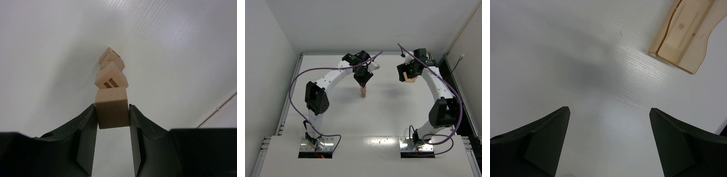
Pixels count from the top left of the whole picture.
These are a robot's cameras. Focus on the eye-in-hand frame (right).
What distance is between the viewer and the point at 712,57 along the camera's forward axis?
0.31 m

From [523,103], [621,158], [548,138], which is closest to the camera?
[548,138]

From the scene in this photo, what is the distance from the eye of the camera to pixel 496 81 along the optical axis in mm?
312

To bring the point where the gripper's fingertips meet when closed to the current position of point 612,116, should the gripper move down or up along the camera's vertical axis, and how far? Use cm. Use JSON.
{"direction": "down", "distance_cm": 3.8}

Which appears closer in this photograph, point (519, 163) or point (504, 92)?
point (519, 163)

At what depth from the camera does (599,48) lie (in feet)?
0.98

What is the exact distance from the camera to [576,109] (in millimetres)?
332

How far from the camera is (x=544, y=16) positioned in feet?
0.92

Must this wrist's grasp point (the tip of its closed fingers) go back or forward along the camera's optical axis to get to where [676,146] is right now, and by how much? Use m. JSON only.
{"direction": "back", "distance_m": 0.060}

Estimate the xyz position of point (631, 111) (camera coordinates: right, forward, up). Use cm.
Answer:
(4.6, 33.6, -4.8)

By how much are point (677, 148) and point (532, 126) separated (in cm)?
9.2

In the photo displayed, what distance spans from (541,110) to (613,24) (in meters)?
0.24

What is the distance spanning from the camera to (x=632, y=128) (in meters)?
0.35

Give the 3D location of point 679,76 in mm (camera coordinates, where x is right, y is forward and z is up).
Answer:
(148, 317, 29)

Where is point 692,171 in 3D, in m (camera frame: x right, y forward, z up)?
(0.041, 0.073, -0.041)

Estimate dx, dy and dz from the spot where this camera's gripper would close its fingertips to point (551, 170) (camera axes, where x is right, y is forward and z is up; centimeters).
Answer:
(-4.1, -4.2, -3.9)

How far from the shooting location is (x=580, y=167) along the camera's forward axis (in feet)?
1.23

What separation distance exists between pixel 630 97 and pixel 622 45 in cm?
11.5

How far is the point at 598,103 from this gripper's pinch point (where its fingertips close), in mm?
183

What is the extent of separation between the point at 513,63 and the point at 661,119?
0.32m

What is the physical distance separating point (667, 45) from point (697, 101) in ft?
0.49

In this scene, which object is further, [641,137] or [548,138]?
[641,137]

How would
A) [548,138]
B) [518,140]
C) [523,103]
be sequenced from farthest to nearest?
[523,103] > [548,138] > [518,140]

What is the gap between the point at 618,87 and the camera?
1.052 ft

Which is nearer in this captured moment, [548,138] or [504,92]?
[548,138]

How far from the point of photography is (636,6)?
0.28 m
